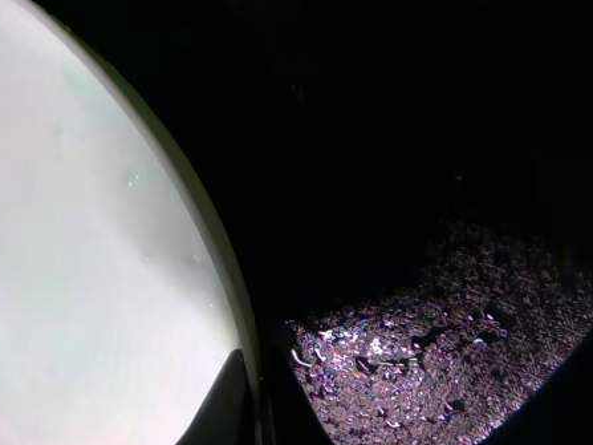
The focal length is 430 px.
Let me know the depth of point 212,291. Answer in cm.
9.4 cm.

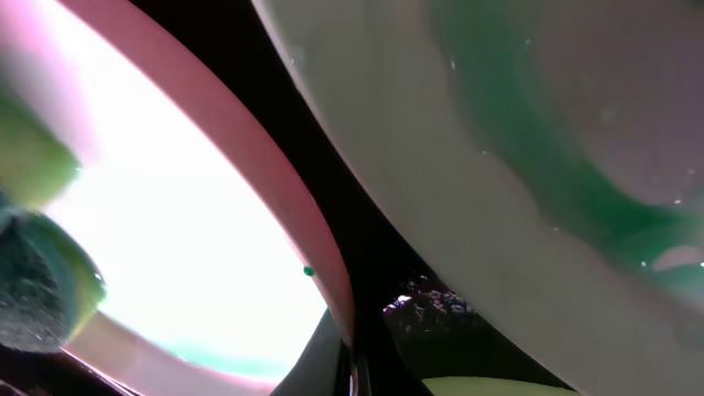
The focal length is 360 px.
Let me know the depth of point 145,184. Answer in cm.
9.7 cm.

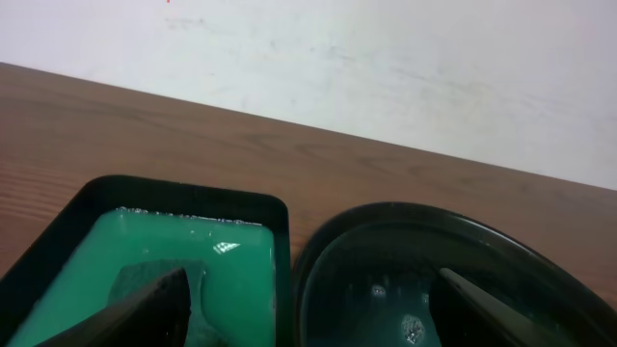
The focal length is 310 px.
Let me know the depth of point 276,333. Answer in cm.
24.7 cm.

